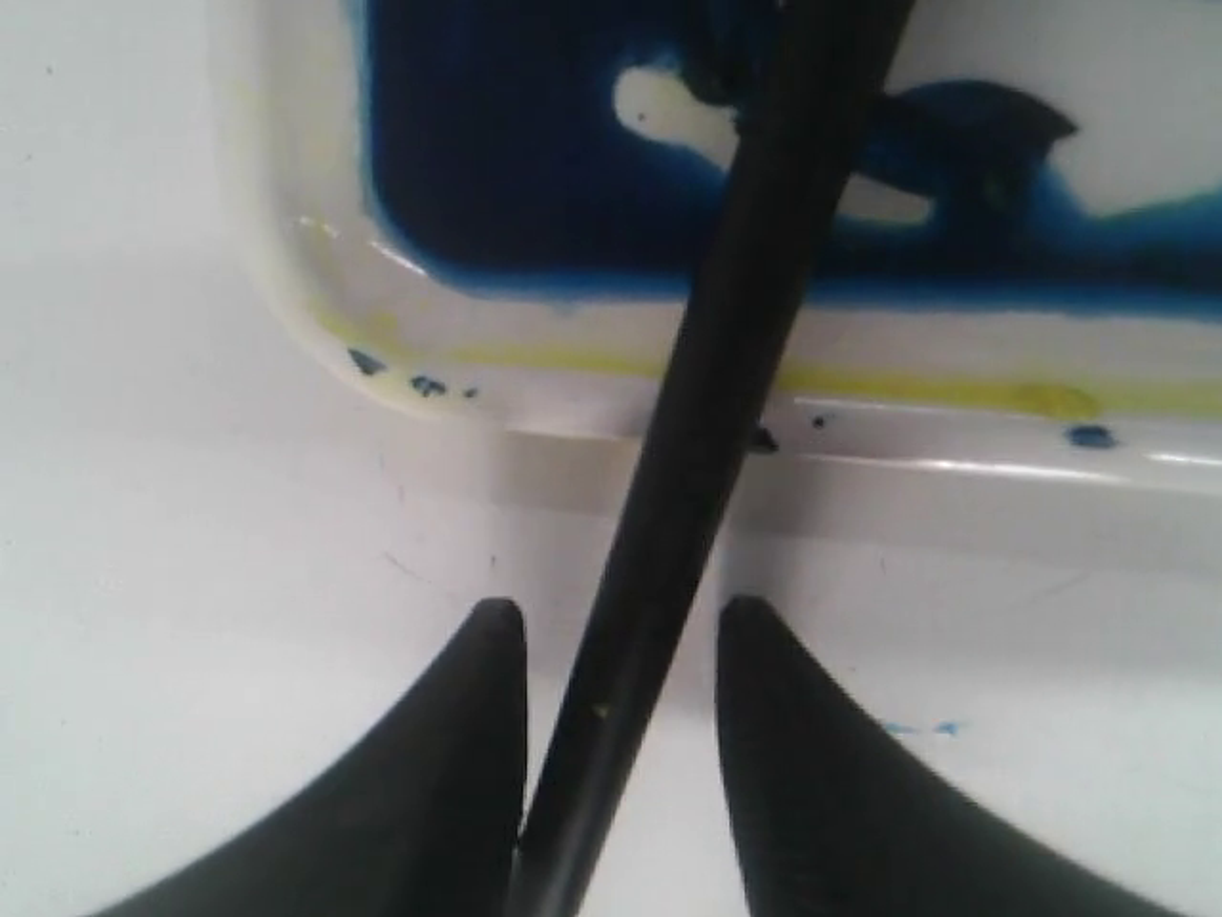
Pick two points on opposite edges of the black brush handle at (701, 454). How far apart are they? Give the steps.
Actual size: about 1.1 cm
Edge pixels: (647, 435), (739, 468)
Apparent size = sqrt((739 - 647)^2 + (468 - 435)^2) = 98 px
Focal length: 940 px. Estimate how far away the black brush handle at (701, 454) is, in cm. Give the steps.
Distance from the camera = focal length * actual size / apparent size = 940 * 1.1 / 98 = 10.6 cm
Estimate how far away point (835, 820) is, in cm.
7.1
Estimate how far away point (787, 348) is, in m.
0.11
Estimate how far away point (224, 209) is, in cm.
13.4
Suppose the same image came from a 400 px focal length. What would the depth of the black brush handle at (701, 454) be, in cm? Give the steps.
Distance from the camera = focal length * actual size / apparent size = 400 * 1.1 / 98 = 4.5 cm
